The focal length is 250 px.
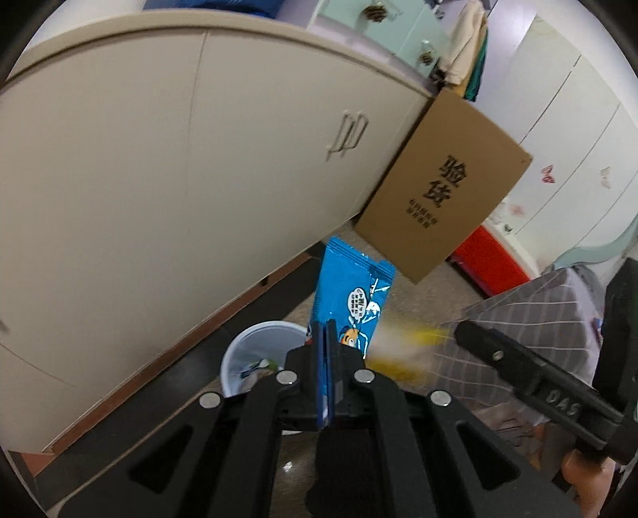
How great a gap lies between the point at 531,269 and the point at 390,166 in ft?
3.511

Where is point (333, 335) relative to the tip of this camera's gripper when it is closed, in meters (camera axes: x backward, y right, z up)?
(0.023, 0.006, 0.004)

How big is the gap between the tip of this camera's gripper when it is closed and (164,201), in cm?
27.4

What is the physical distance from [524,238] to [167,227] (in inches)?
74.66

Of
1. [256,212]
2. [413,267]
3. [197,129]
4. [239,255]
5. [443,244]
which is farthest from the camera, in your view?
[413,267]

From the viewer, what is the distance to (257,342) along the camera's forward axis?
0.556 meters

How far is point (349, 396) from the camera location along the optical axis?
7.3 cm

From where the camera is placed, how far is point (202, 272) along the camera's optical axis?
469mm

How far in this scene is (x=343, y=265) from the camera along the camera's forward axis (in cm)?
15.3

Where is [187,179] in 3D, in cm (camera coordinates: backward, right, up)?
(-27.5, -17.6, 11.5)

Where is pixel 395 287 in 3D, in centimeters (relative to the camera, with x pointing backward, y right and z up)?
(-111.2, 34.8, -9.7)

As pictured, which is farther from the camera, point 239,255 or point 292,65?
point 239,255

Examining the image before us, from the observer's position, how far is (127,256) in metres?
0.265

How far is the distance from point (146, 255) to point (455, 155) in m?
0.997

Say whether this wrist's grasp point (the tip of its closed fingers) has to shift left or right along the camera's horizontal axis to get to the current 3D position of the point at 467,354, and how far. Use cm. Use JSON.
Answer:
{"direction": "right", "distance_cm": 26.2}

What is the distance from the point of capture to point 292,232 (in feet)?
2.357

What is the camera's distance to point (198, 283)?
483mm

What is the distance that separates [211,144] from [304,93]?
6.67 inches

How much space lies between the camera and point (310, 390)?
76mm

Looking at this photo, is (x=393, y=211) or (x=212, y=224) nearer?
(x=212, y=224)

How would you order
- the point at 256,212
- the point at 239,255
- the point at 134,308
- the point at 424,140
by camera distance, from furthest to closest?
1. the point at 424,140
2. the point at 239,255
3. the point at 256,212
4. the point at 134,308

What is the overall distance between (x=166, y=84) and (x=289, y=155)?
0.938ft

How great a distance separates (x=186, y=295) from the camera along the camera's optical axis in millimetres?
474

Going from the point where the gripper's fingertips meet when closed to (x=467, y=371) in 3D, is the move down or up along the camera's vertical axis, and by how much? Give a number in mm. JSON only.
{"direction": "down", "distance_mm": 150}

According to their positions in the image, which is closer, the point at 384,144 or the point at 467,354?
the point at 467,354

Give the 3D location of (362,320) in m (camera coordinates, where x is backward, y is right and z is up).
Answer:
(-0.145, 0.025, -0.033)

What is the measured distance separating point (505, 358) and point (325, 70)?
1.389ft
